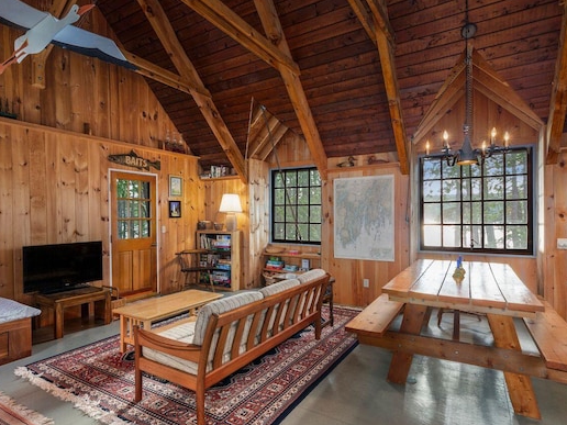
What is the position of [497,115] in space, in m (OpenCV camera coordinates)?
(2.79, -1.27, 4.52)

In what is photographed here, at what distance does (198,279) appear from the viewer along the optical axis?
6363 mm

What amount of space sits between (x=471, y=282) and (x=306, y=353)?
1624mm

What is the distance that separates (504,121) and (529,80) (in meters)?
0.81

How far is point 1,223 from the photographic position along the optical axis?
3707 mm

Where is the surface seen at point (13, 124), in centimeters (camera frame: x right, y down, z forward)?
(-323, -105, 380)

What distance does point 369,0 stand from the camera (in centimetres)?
302

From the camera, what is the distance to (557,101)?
135 inches

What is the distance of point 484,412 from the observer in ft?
7.93

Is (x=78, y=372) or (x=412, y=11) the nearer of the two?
(x=78, y=372)

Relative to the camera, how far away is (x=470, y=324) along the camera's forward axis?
4.29m

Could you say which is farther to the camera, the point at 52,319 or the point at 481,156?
the point at 52,319

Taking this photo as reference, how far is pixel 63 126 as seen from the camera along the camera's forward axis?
437cm

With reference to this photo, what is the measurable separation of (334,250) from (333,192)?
93 cm

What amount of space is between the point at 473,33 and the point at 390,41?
2.60ft

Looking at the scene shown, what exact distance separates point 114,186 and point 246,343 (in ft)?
11.9

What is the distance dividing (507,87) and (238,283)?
4.83 meters

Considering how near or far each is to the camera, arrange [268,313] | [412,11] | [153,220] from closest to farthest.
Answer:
[268,313], [412,11], [153,220]

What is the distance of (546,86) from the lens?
147 inches

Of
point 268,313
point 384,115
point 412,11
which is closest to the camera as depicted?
point 268,313

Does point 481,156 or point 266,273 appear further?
point 266,273

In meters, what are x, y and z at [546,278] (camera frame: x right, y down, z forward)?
(3.11, 0.78, 4.13)

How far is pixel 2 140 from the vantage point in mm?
3729
